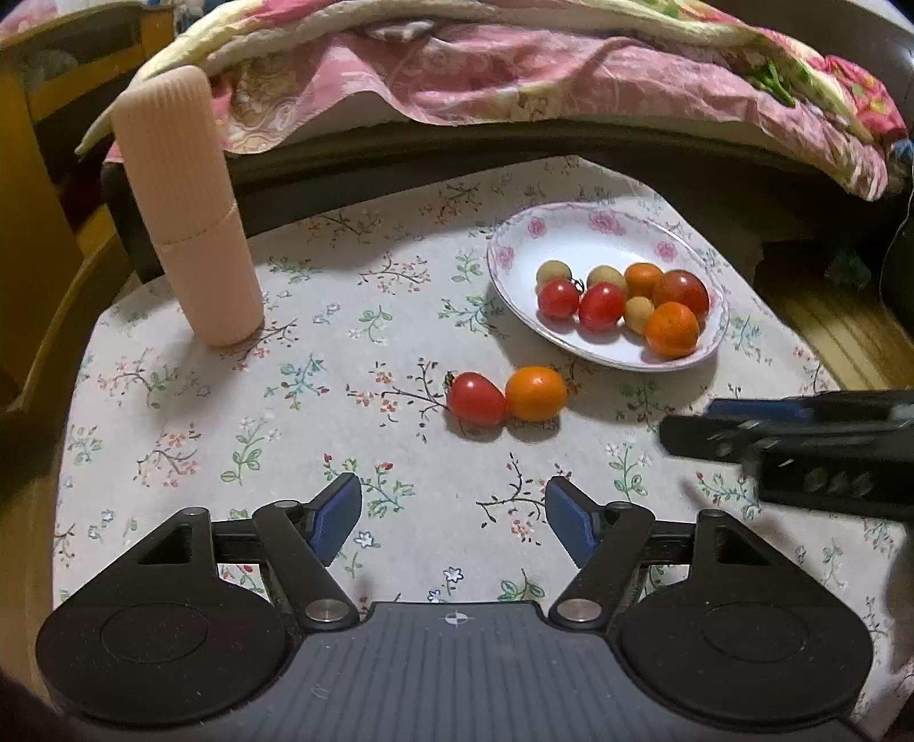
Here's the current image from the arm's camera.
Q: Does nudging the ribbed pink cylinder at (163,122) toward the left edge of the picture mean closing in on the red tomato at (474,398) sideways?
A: no
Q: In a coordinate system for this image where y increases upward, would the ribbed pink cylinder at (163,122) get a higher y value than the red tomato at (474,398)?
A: yes
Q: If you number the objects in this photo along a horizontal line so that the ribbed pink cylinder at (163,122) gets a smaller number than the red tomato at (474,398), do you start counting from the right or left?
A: left
